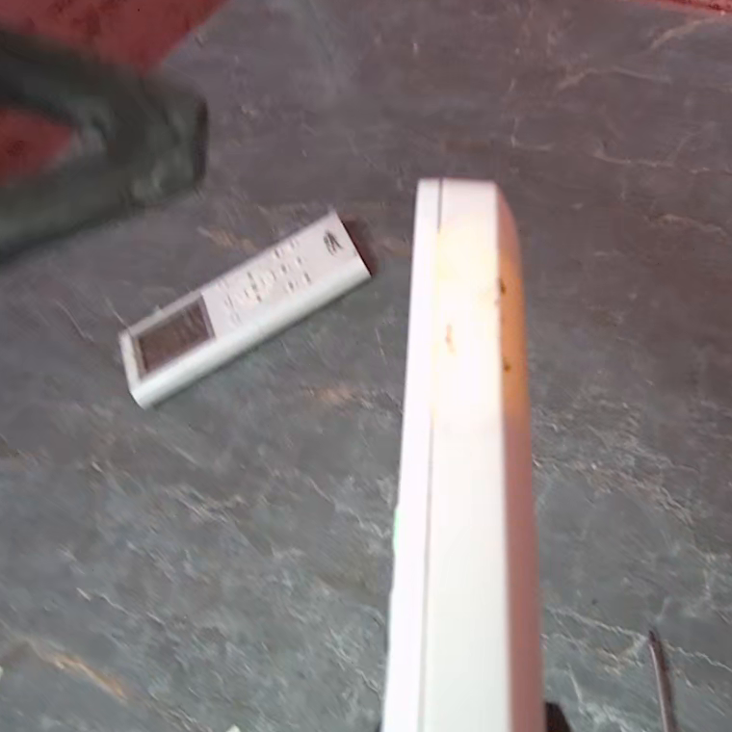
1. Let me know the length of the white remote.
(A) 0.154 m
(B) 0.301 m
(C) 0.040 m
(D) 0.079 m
(A)
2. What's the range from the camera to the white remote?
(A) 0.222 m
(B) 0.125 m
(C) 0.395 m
(C)
